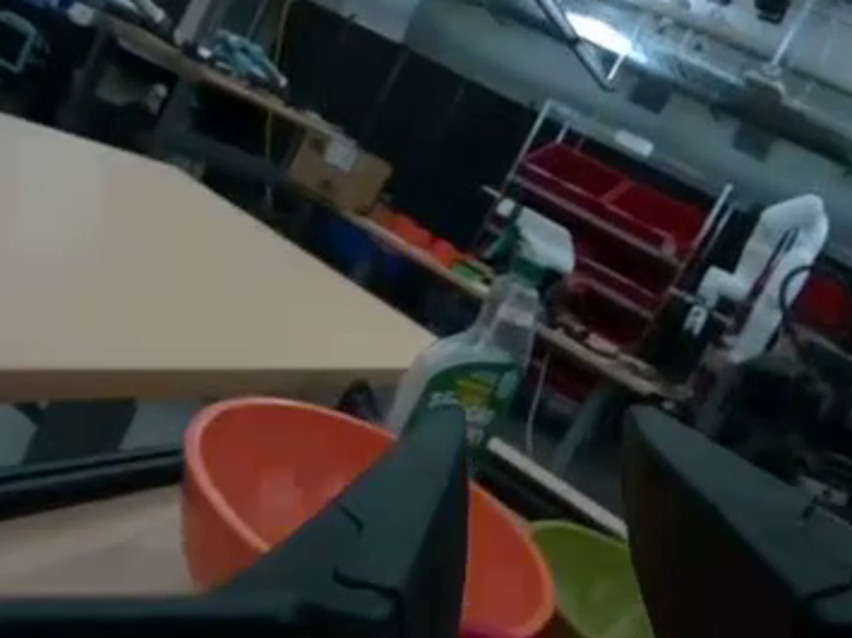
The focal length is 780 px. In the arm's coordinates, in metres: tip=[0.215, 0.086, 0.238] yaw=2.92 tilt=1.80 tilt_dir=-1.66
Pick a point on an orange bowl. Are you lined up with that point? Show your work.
Orange bowl: at (279, 452)
Where the gripper would land if lowered vertically: below the image
Offset right in the image: about -0.079 m
Offset up in the image: about 0.377 m
Image right, in the arm's axes = (cos(yaw), sin(yaw)) = (cos(2.92), sin(2.92)) = (-0.976, 0.220)
Image up, in the arm's axes = (-sin(yaw), cos(yaw)) = (-0.220, -0.976)
Move = offset right * image right + offset up * image up = -0.079 * (-0.976, 0.220) + 0.377 * (-0.220, -0.976) = (-0.006, -0.385) m
New position = tip + move = (0.215, 0.086) + (-0.006, -0.385) = (0.209, -0.299) m
Length of the move = sqrt((-0.006)^2 + (-0.385)^2) = 0.385 m
Lined up (within 0.02 m)? 0.385 >= 0.02, so no
